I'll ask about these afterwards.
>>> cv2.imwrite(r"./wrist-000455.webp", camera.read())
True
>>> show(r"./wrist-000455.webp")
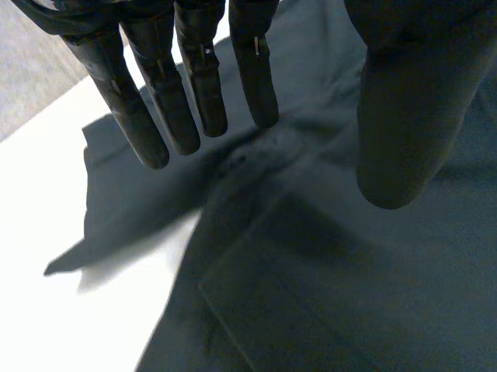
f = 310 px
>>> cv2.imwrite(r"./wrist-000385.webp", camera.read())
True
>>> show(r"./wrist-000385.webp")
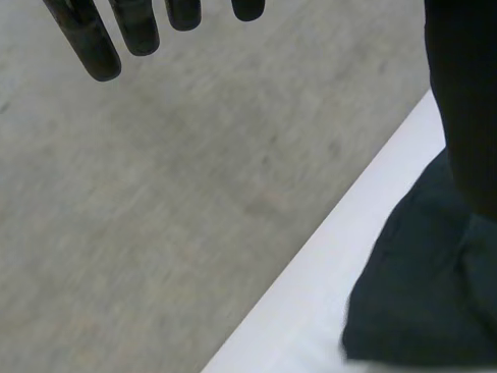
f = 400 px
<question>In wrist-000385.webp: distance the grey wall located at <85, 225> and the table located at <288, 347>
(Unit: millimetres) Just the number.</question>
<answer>341</answer>
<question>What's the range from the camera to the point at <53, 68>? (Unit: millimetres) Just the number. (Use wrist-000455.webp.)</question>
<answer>590</answer>
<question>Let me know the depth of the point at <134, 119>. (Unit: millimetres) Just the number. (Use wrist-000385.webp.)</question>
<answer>638</answer>
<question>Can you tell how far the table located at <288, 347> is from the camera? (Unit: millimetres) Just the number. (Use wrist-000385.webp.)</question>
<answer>512</answer>
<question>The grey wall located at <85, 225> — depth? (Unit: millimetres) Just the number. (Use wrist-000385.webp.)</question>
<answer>607</answer>
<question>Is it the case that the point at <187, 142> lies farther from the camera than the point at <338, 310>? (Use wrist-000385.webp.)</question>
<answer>yes</answer>
